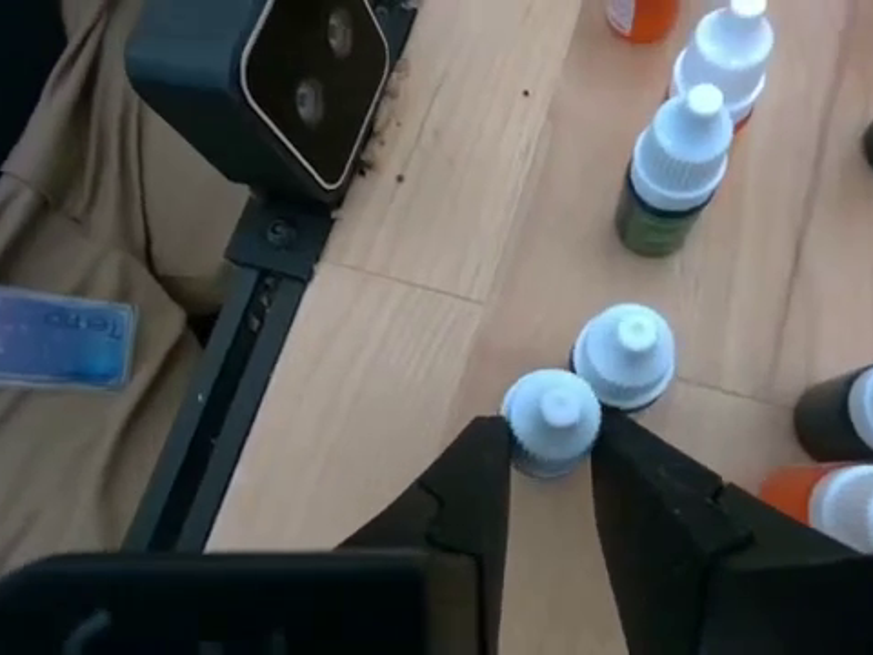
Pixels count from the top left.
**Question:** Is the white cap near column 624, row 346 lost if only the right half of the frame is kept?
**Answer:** No

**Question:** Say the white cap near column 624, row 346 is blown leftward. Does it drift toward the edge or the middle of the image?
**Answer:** The middle

